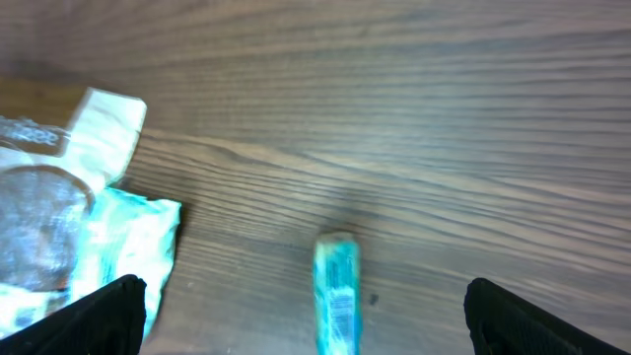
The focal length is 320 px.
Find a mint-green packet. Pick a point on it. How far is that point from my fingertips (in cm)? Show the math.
Where the fingertips would meet: pixel (312, 293), depth ≈ 9.5 cm
Mint-green packet: pixel (336, 255), depth ≈ 18.7 cm
Forward = object depth − fingertip depth = 18.7 − 9.5 = 9.2 cm
Right of the fingertips ≈ 1.4 cm
Down from the fingertips ≈ 1.2 cm
Total distance = √(forward² + right² + down²) = √(9.2² + 1.4² + 1.2²) = 9.4 cm
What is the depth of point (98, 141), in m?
0.253
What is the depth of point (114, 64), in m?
0.281
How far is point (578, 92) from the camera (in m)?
0.221
